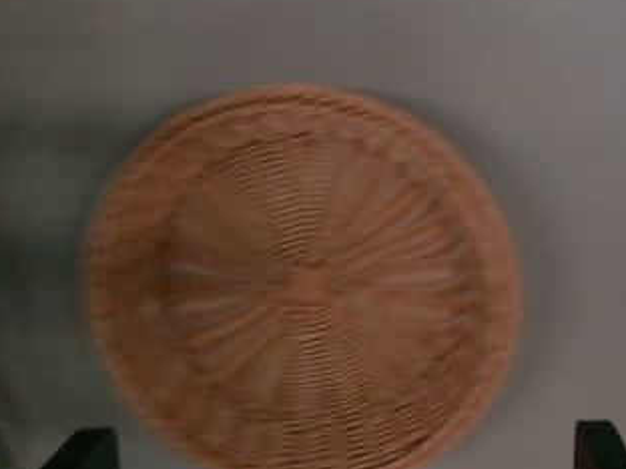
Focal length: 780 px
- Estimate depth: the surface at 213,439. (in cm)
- 60.0 cm
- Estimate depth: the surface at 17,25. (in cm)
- 57.6 cm
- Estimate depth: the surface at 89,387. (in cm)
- 65.0 cm
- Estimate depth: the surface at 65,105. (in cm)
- 58.6 cm
